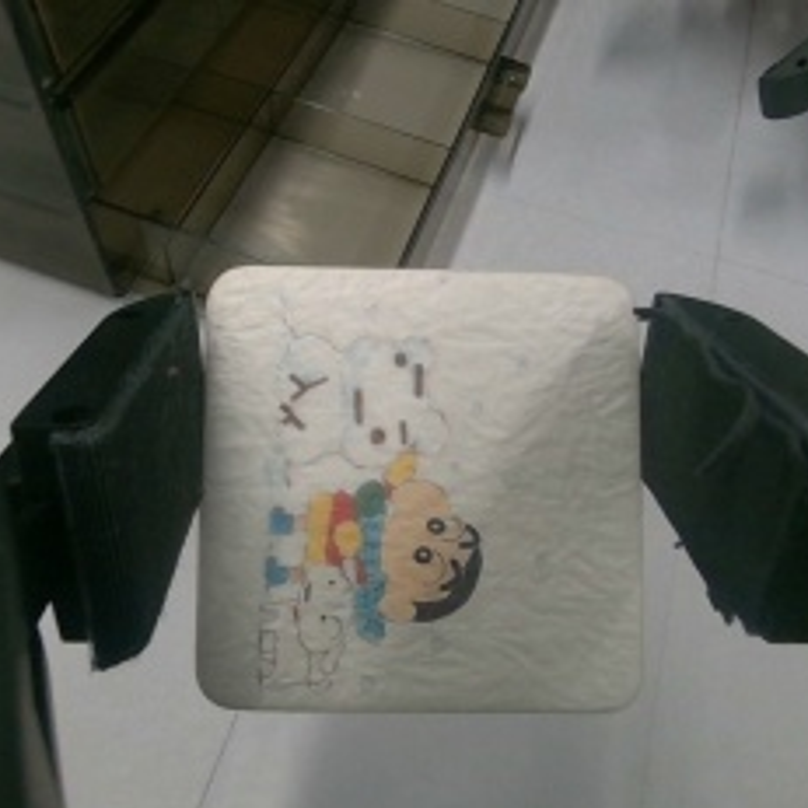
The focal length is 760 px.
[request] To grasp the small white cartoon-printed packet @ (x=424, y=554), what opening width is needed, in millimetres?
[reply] 51
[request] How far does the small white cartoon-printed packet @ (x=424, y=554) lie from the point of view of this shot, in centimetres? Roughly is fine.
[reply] 9
